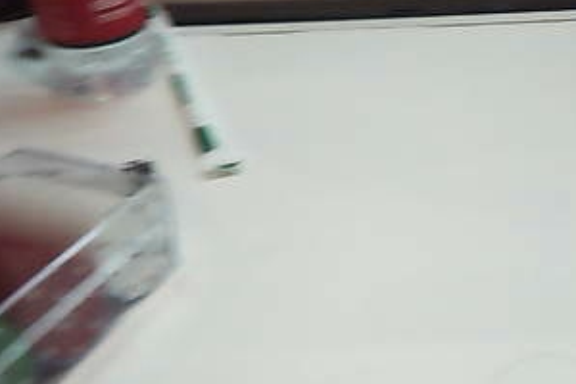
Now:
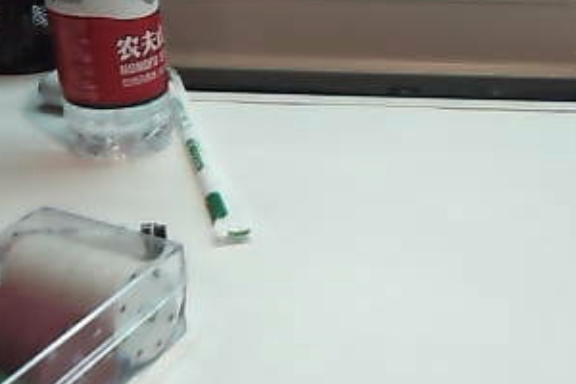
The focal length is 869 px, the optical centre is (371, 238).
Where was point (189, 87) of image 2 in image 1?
[175, 23]
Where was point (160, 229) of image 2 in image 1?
[144, 165]
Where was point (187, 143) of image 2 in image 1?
[171, 78]
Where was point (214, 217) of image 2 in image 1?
[202, 151]
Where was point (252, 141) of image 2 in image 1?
[238, 72]
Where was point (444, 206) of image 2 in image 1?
[438, 122]
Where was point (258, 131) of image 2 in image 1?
[244, 62]
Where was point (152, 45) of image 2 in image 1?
out of view
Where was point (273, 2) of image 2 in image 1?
out of view
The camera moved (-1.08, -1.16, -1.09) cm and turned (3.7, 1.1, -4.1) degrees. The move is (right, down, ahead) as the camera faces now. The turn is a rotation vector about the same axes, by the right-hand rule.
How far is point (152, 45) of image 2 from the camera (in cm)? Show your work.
Match in image 1: out of view, so can't triangulate
Estimated depth ≈ 50.1 cm
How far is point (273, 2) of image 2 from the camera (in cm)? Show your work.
Match in image 1: out of view, so can't triangulate
Estimated depth ≈ 68.0 cm
